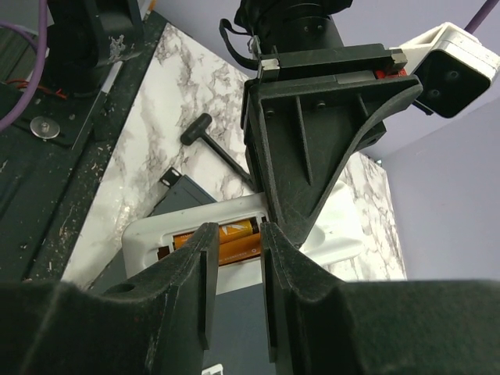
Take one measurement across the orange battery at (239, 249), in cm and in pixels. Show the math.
Actual size: about 1.0 cm
Endpoints: (236, 240), (242, 259)
Apparent size = sqrt((242 - 236)^2 + (259 - 240)^2) = 20 px
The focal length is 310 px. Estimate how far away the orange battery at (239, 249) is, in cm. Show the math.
Depth = focal length * actual size / apparent size = 310 * 1.0 / 20 = 15.5 cm
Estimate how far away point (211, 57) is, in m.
0.621
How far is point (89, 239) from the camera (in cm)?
35.0
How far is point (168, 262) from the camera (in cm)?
9.3
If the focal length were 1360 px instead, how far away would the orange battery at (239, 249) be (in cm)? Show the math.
Depth = focal length * actual size / apparent size = 1360 * 1.0 / 20 = 68.0 cm
